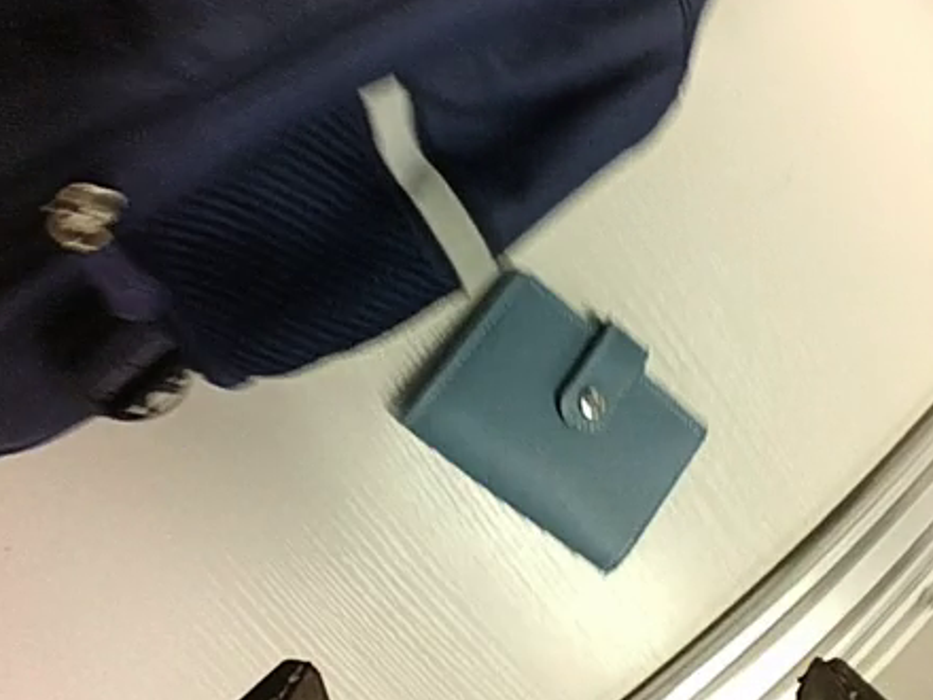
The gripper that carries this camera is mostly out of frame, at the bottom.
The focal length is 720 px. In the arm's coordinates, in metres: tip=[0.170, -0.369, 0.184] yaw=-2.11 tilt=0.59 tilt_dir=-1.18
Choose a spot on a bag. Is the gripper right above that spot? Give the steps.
Bag: pixel (232, 90)
Going straight down, the gripper lands at: (394, 474)
Gap right in the image ≈ -0.050 m
Gap up in the image ≈ 0.102 m
Image right, in the arm's axes = (cos(yaw), sin(yaw)) = (cos(-2.11), sin(-2.11)) = (-0.513, -0.858)
Image up, in the arm's axes = (-sin(yaw), cos(yaw)) = (0.858, -0.513)
Move = gap right * image right + gap up * image up = -0.050 * (-0.513, -0.858) + 0.102 * (0.858, -0.513) = (0.113, -0.009) m
Target = tip + move = (0.170, -0.369) + (0.113, -0.009) = (0.283, -0.378) m
Length of the move = sqrt(0.113^2 + (-0.009)^2) = 0.113 m
Lined up (within 0.02 m)? 0.113 >= 0.02, so no
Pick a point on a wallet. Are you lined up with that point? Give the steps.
Wallet: pixel (552, 414)
Going straight down, the gripper lands at: (394, 474)
Gap right in the image ≈ 0.058 m
Gap up in the image ≈ 0.023 m
Image right, in the arm's axes = (cos(yaw), sin(yaw)) = (cos(-2.11), sin(-2.11)) = (-0.513, -0.858)
Image up, in the arm's axes = (-sin(yaw), cos(yaw)) = (0.858, -0.513)
Move = gap right * image right + gap up * image up = 0.058 * (-0.513, -0.858) + 0.023 * (0.858, -0.513) = (-0.010, -0.062) m
Target = tip + move = (0.170, -0.369) + (-0.010, -0.062) = (0.160, -0.431) m
Length of the move = sqrt((-0.010)^2 + (-0.062)^2) = 0.063 m
Lined up (within 0.02 m)? 0.063 >= 0.02, so no
